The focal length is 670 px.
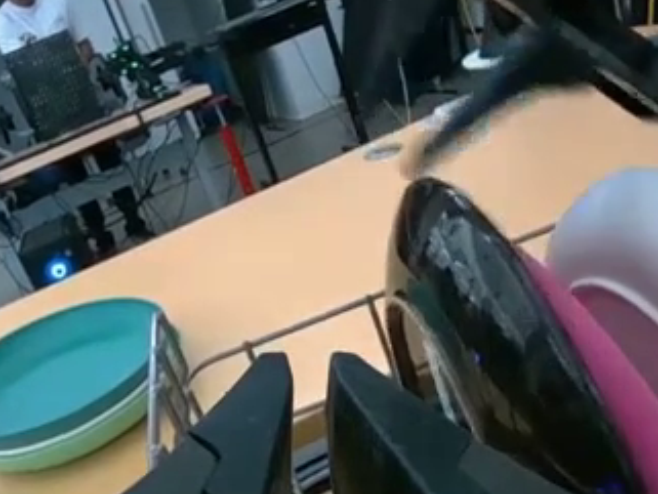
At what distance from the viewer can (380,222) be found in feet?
3.002

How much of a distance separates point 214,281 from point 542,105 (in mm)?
676

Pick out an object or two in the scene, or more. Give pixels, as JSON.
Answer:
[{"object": "dark plate", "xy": [492, 357]}, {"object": "magenta-pink plate", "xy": [638, 363]}]

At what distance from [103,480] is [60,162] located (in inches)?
111.52

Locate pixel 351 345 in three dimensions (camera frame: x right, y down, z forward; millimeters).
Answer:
(19, 93, 630)

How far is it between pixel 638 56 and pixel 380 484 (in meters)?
0.234

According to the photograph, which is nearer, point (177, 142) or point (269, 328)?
point (269, 328)

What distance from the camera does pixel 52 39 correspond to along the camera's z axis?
289.9 centimetres

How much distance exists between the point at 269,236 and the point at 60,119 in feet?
7.651

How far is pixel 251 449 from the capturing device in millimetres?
72

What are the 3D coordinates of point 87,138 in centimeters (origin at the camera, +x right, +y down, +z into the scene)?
(-108.4, -48.8, 287.0)

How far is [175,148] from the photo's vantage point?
356.6 centimetres

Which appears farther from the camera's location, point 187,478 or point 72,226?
point 72,226

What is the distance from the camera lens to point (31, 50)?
113.74 inches

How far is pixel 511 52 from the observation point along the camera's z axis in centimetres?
26.9

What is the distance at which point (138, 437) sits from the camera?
0.580 m

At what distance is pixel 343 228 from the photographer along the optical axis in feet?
3.083

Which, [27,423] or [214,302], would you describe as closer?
[27,423]
